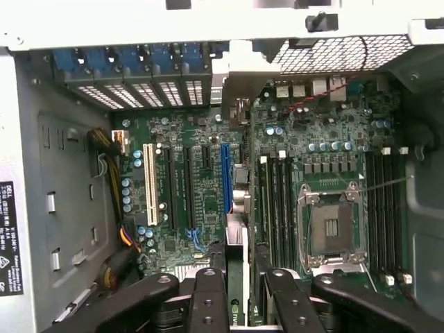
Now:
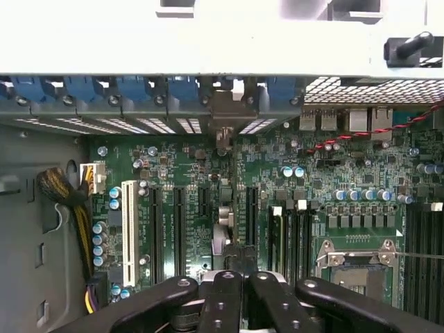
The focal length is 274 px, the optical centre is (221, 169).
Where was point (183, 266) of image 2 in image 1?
[193, 210]
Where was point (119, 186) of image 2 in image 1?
[141, 149]
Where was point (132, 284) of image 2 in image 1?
[155, 224]
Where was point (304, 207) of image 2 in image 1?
[284, 156]
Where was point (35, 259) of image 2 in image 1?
[87, 194]
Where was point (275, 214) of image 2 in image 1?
[261, 162]
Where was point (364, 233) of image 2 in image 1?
[334, 177]
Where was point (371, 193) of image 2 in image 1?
[336, 144]
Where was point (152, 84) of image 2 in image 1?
[171, 56]
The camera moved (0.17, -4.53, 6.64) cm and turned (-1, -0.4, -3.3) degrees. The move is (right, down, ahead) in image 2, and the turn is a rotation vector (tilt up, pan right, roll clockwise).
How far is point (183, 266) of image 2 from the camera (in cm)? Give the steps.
In image 1: (193, 210)
Lens distortion: small
Without the rotation = (193, 210) rotated by (1, 0.4, 3.3) degrees = (193, 203)
Shift in y = 203 - 266 = -63 px
Pixels from centre = 203 - 169 = 34 px
Depth = (focal length × move down - pixels from centre × move ahead) / shift = (274 × (-4.53) - 34 × 6.64) / (-63) = (-1241.22 - 225.76) / (-63) = -1466.98 / (-63) = 23.3 cm
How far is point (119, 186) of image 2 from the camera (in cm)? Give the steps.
In image 1: (141, 149)
Lens distortion: small
Without the rotation = (141, 149) rotated by (1, 0.4, 3.3) degrees = (144, 140)
Shift in y = 140 - 186 = -46 px
Pixels from centre = 140 - 169 = -29 px
Depth = (focal length × move down - pixels from centre × move ahead) / shift = (274 × (-4.53) - (-29) × 6.64) / (-46) = (-1241.22 - (-192.56)) / (-46) = -1048.66 / (-46) = 22.8 cm
